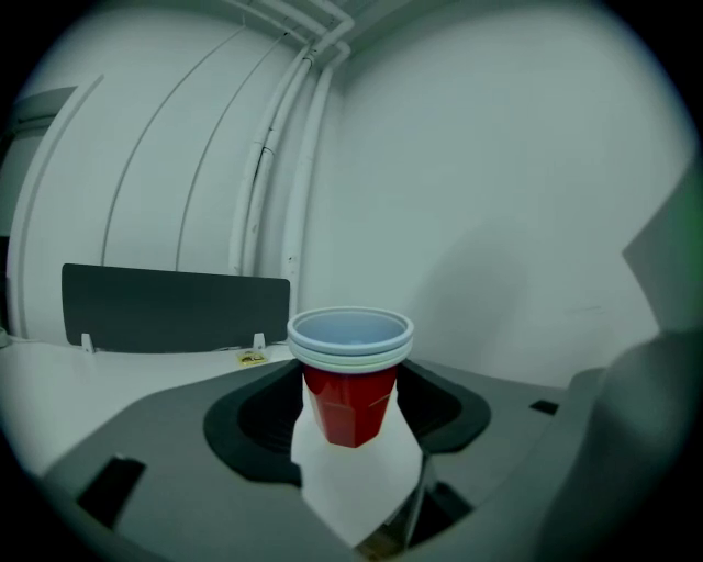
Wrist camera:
Q: Please tell me the depth of the point at column 349, row 377 as seen from the camera.
A: about 67mm
Q: Is the cups at column 352, row 377 nearer to the camera than the point at column 344, row 178, or the other way round?
A: the cups at column 352, row 377
Q: The point at column 417, row 295 or the point at column 288, row 253: which one is nearer the camera?
A: the point at column 417, row 295
Q: Let me know the depth of the point at column 421, row 262.
A: about 538mm
Q: From where the camera is, is the point at column 294, row 371 the more distant one compared to the point at column 200, row 265? Reply YES or NO.
A: NO
